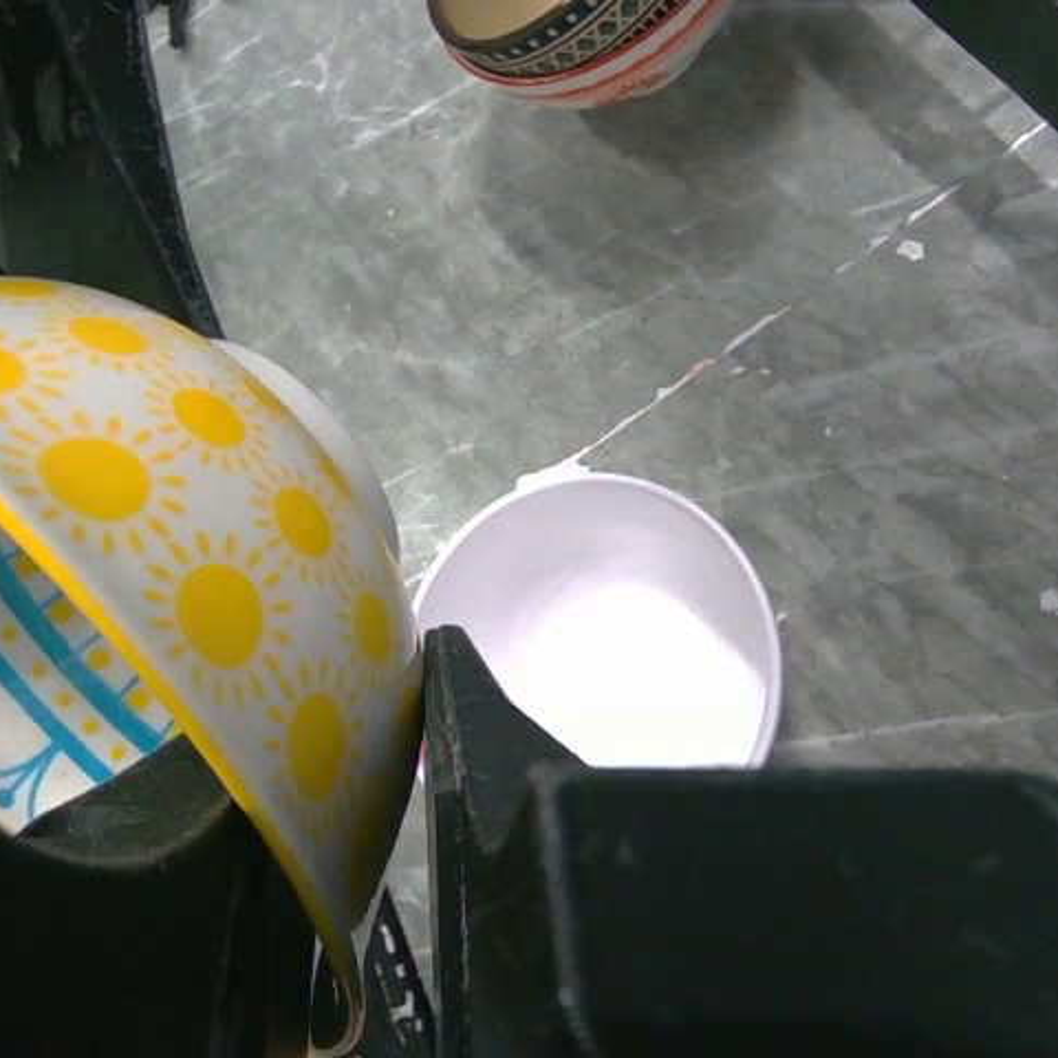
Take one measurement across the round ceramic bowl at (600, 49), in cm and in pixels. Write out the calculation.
Actual size ~ 7.9 cm
Opposite edges: (452, 54), (697, 54)
Size in pixels = 697 - 452 = 245 px
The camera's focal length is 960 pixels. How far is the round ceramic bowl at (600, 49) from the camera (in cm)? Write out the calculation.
Depth = focal length * actual size / size in pixels = 960 * 7.9 / 245 = 31.0 cm
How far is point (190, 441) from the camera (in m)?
0.091
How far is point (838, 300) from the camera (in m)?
0.297
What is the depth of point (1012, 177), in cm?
27.7
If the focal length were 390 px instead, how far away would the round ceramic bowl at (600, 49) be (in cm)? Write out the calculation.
Depth = focal length * actual size / size in pixels = 390 * 7.9 / 245 = 12.6 cm
